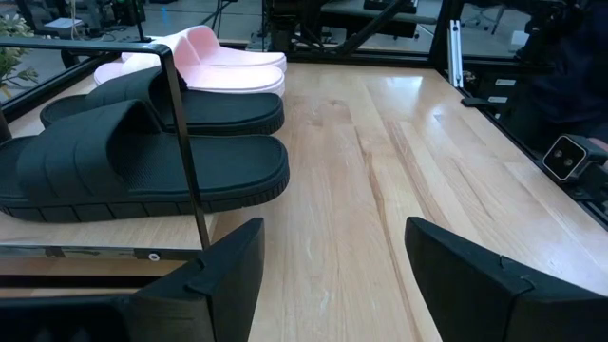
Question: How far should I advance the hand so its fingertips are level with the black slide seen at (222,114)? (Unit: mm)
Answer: 225 mm.

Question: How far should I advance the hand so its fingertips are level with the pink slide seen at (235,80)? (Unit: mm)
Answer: 318 mm.

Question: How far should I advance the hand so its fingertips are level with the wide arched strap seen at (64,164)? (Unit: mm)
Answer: 100 mm.

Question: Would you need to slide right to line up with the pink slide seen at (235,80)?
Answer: No.

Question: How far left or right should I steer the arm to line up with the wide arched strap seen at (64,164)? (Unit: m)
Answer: Left by 0.176 m.

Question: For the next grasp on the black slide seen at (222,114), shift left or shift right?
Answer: Left.

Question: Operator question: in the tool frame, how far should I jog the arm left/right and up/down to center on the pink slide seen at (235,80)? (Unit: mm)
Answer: Left by 104 mm; up by 34 mm.

